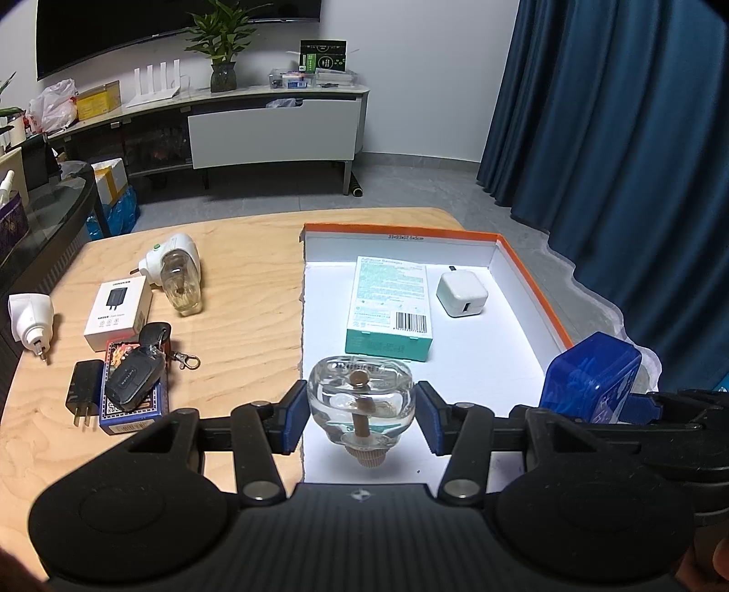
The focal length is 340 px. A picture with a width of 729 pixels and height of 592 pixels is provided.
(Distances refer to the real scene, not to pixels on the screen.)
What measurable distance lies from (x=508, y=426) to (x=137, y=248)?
463 millimetres

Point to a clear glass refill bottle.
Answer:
[361, 401]

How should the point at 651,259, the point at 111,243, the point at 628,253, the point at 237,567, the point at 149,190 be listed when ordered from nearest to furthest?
1. the point at 237,567
2. the point at 111,243
3. the point at 651,259
4. the point at 628,253
5. the point at 149,190

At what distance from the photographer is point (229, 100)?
3.208 ft

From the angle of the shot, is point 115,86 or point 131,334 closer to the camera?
point 131,334

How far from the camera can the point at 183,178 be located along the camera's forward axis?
54.17 inches

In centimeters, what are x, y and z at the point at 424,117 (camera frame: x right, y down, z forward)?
(30.9, -97.9, 150.3)

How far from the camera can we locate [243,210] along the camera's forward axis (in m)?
1.218

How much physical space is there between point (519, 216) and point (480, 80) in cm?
74.7

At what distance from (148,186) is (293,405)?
5.338 ft

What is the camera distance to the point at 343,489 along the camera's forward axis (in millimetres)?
60

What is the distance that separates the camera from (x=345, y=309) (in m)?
0.329

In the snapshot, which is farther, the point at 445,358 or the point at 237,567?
the point at 445,358

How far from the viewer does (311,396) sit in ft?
0.443

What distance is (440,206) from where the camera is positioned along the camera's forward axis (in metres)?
1.403

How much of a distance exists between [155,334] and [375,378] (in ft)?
0.693

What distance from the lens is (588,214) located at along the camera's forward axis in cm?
104.9

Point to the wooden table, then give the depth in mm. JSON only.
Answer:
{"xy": [237, 328], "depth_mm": 300}

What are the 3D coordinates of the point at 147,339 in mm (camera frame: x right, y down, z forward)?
(-181, 23, 243)
